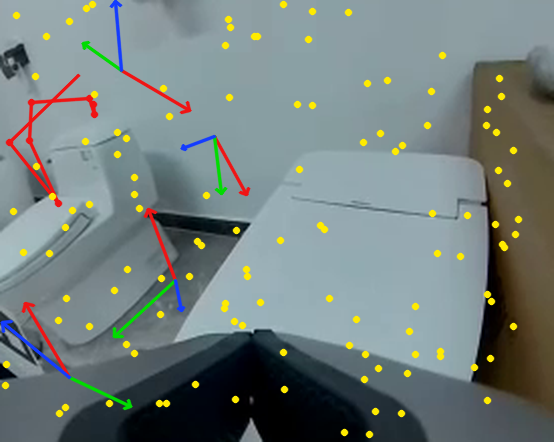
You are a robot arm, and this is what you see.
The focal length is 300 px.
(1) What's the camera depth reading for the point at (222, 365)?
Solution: Approximately 8.6 cm.
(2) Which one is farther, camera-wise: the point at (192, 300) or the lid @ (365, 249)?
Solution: The point at (192, 300).
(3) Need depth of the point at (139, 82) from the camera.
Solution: Approximately 97.9 cm.
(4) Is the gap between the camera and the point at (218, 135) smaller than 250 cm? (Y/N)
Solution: Y.
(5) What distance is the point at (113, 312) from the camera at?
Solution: Approximately 103.4 cm.
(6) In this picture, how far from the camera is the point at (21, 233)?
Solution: Approximately 81.0 cm.
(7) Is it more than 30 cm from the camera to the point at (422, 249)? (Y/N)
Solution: Y.
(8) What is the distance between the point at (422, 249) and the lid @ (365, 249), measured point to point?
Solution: Approximately 8.2 cm.
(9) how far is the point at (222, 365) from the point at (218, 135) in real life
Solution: Approximately 100.2 cm.
